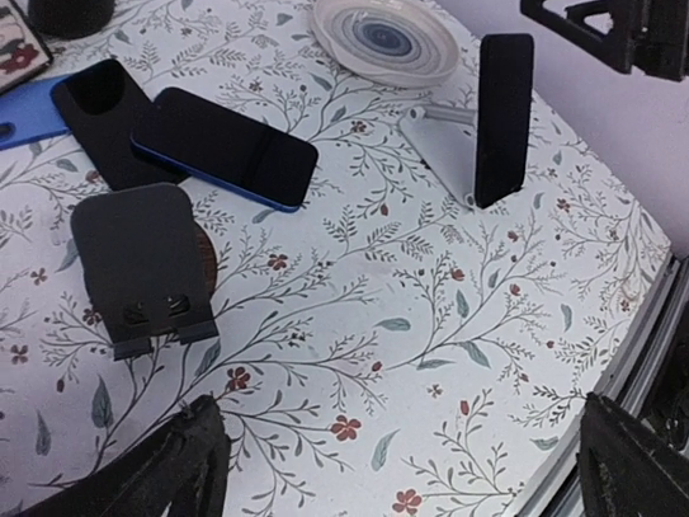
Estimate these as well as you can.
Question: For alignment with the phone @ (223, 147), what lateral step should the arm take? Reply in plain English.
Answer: Probably 13.9 centimetres left.

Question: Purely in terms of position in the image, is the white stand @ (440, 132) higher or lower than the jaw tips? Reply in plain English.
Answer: The white stand @ (440, 132) is higher in the image.

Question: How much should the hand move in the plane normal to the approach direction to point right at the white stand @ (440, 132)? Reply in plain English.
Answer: Go 3.8 centimetres right and 3.3 centimetres down.

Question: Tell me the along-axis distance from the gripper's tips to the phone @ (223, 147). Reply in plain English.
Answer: I'd say 24.0 centimetres.

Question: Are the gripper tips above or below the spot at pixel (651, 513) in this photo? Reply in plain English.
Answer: The gripper tips appear above the spot at pixel (651, 513) in the photo.

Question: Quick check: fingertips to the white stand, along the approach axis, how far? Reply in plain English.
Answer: 36.5 centimetres.

